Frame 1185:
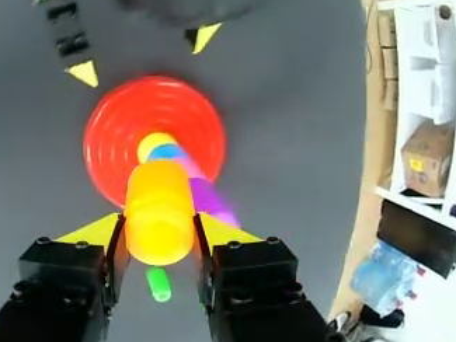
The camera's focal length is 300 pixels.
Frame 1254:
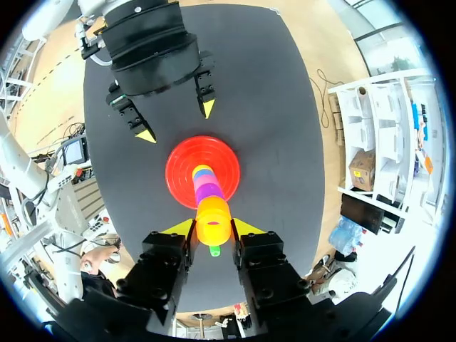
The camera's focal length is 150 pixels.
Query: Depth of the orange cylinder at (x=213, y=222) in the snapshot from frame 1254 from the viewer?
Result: It's 10.0 cm away.
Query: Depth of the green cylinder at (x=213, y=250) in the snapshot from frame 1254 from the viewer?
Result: 34.3 cm from the camera.
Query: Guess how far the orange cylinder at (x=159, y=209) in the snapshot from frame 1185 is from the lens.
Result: It's roughly 10.0 cm from the lens.
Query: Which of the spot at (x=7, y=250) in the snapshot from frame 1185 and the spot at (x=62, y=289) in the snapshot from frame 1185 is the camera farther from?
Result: The spot at (x=7, y=250) in the snapshot from frame 1185, I'd say.
